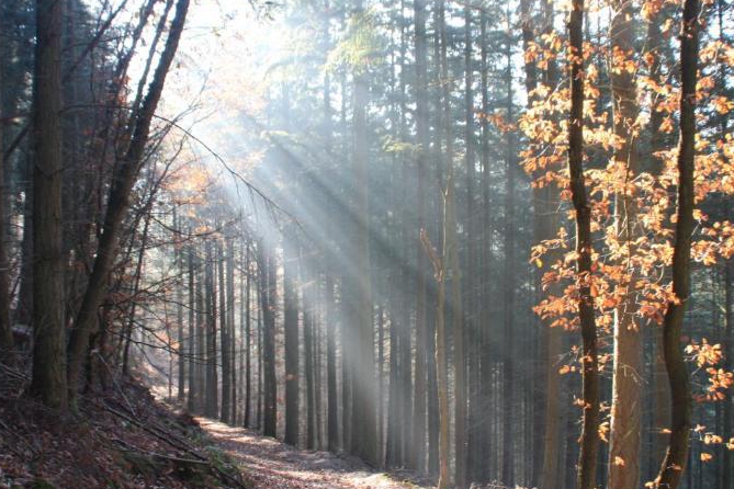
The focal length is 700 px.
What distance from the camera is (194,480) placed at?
29.6 ft

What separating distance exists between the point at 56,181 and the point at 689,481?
89.5 feet

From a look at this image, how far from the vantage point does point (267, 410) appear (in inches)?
1085

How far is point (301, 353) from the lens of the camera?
36994 millimetres

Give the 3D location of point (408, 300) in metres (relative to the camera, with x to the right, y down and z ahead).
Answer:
(1.61, 2.15, 26.83)

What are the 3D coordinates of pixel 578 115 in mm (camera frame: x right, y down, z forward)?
(2122, -1293, 6921)

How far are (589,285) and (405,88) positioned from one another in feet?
51.1

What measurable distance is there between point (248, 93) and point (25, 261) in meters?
13.1

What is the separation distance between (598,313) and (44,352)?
25.7 ft

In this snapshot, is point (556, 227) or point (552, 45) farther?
point (556, 227)

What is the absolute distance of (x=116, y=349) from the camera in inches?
438

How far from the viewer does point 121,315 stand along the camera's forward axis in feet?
35.2

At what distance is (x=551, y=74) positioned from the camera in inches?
537

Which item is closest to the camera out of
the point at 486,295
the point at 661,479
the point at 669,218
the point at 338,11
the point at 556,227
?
the point at 661,479

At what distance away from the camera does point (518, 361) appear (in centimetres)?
2571

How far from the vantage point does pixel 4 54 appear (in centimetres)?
1364

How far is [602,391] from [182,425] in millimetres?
12952

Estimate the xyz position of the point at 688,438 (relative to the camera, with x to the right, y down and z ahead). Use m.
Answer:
(3.04, 1.83, 6.56)

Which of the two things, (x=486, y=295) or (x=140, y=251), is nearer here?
(x=140, y=251)

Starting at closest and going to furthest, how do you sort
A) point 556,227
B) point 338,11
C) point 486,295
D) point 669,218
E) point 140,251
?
1. point 669,218
2. point 140,251
3. point 556,227
4. point 338,11
5. point 486,295

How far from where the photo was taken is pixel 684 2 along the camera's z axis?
21.2 ft

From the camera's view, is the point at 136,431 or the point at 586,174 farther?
the point at 136,431

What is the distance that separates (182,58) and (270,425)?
19754mm
